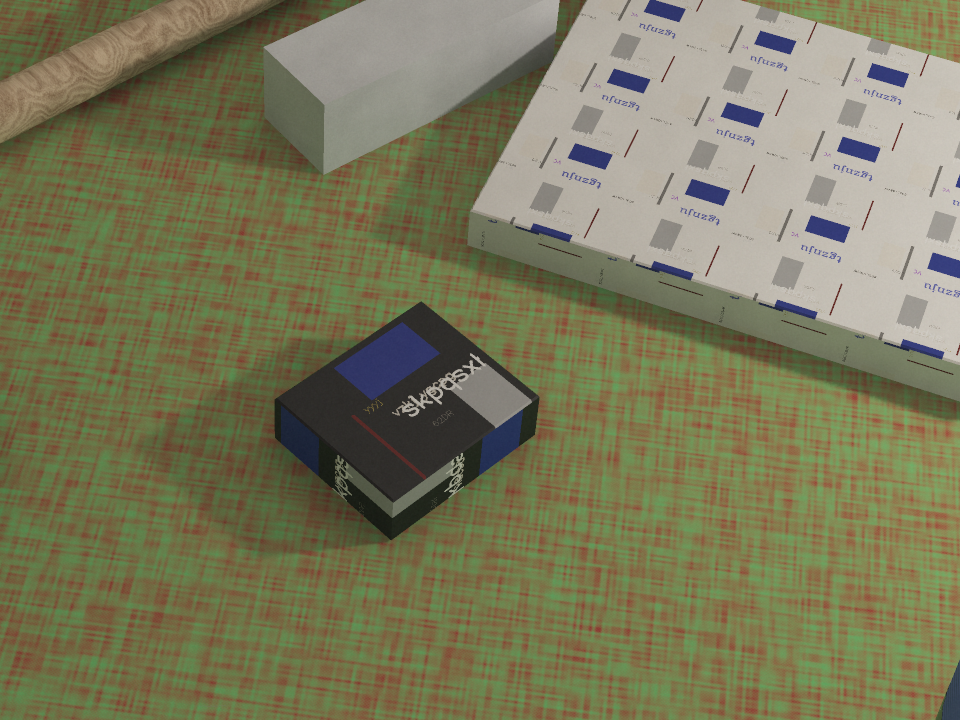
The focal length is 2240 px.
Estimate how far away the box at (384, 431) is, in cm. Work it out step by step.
True span ≈ 8.5 cm
Edge pixels: (321, 478), (488, 355)
Apparent span = √((488 − 321)² + (478 − 355)²) = 207 px
Distance = focal length × true span / apparent span = 2240 × 8.5 / 207 = 92.0 cm
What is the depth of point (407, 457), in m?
0.879
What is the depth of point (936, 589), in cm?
88.5
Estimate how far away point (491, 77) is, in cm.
105.3
